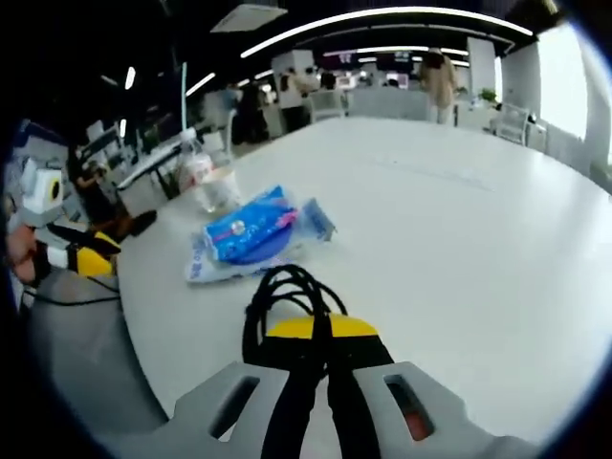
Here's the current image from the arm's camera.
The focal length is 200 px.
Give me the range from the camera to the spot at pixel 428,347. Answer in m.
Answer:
Approximately 0.131 m.
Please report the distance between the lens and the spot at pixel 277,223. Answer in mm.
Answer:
Approximately 275 mm.
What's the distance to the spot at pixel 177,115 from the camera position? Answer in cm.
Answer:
Approximately 44.0 cm.
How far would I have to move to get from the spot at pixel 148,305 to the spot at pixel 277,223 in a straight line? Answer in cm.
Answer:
Approximately 24.1 cm.
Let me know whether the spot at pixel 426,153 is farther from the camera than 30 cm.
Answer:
Yes.
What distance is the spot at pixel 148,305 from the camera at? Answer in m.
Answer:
Approximately 0.208 m.
